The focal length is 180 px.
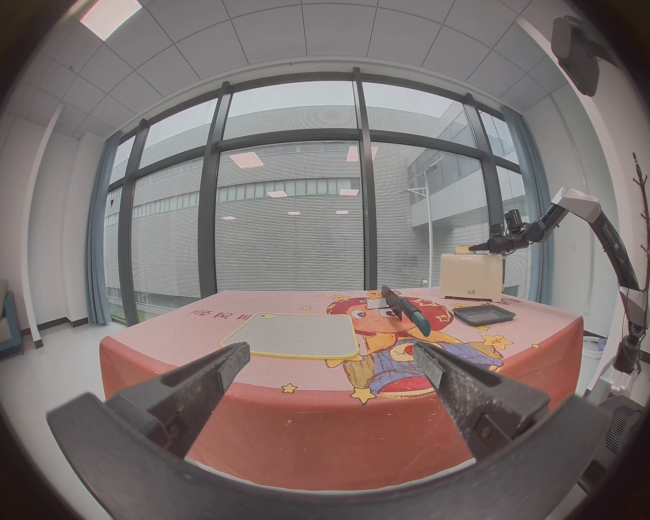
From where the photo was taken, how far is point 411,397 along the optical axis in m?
0.166

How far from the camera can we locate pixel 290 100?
144.8 centimetres

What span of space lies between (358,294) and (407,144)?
1.602 meters

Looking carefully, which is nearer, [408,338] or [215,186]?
[408,338]

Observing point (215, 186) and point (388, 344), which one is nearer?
point (388, 344)

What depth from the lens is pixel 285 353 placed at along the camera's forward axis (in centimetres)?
27.7

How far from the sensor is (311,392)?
188 mm

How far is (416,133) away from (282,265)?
186.2 centimetres

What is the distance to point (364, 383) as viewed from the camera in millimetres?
202

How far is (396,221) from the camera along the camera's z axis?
4.725 ft

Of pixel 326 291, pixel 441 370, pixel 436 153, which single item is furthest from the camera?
pixel 436 153

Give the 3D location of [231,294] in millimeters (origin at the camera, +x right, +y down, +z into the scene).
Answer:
(-400, 147, 703)

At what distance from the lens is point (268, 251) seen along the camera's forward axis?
4.997 ft

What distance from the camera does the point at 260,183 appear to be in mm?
1505

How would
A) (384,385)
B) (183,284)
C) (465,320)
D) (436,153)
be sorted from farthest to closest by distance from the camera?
(183,284), (436,153), (465,320), (384,385)

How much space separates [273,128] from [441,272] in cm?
188.1

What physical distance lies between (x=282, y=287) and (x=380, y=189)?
3.993 ft

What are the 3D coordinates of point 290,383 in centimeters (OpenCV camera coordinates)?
(-4.5, 16.5, 20.5)

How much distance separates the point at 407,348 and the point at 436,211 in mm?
1581

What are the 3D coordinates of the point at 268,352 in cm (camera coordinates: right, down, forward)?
(-9.6, 16.0, 27.8)

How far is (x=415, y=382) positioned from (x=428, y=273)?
1.515 m

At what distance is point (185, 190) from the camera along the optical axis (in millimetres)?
1500
